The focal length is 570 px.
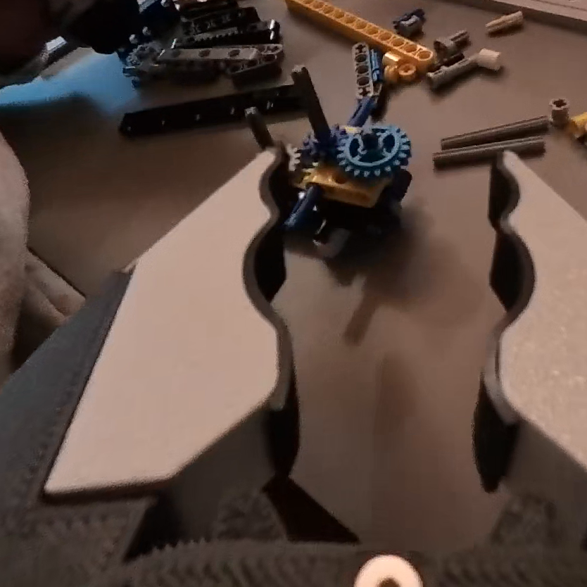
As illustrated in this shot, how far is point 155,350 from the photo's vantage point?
8.5cm

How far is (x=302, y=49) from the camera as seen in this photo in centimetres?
25.7

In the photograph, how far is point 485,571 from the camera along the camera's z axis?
0.054 meters

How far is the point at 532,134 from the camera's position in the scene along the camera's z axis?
0.618ft

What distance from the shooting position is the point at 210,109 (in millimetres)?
241

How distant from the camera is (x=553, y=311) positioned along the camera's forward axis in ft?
0.265

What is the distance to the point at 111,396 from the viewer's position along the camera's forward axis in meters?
0.080

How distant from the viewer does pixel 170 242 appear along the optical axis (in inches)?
4.08
